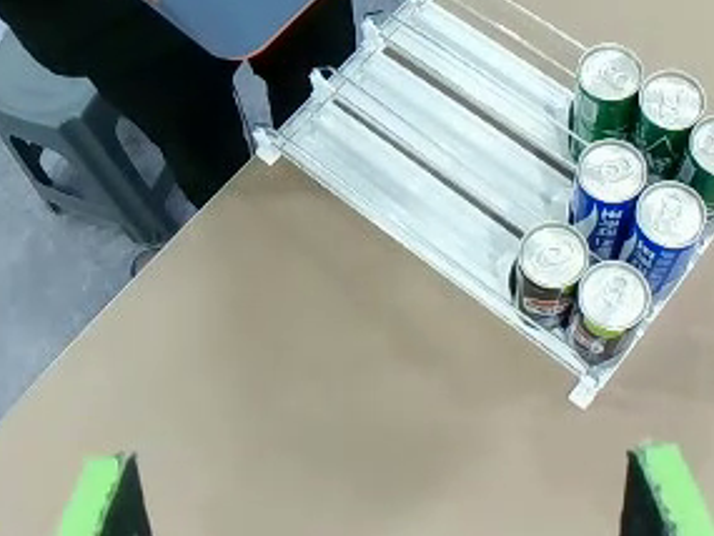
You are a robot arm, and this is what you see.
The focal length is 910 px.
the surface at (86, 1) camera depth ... 79.5 centimetres
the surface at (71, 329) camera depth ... 178.4 centimetres
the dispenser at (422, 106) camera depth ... 82.9 centimetres
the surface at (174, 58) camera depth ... 94.3 centimetres
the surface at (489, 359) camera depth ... 74.7 centimetres
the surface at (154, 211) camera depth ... 172.8 centimetres
